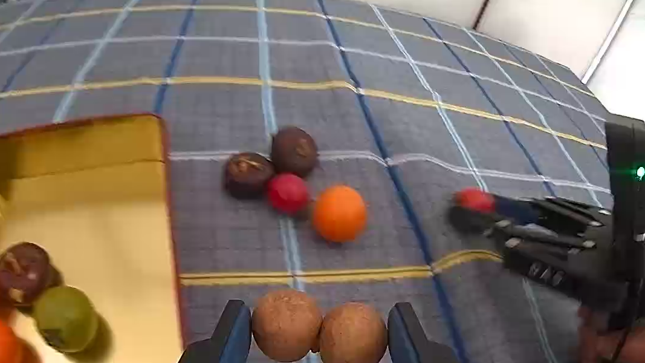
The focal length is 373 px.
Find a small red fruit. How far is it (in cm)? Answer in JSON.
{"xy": [289, 192], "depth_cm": 25.2}
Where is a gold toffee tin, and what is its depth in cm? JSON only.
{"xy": [116, 228], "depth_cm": 22.9}
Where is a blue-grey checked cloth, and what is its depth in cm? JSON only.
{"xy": [377, 95], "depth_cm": 40.0}
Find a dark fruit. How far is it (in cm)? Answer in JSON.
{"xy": [23, 266], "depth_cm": 16.9}
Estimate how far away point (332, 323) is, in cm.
10.9
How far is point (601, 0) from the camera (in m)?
0.679
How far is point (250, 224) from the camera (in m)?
0.256
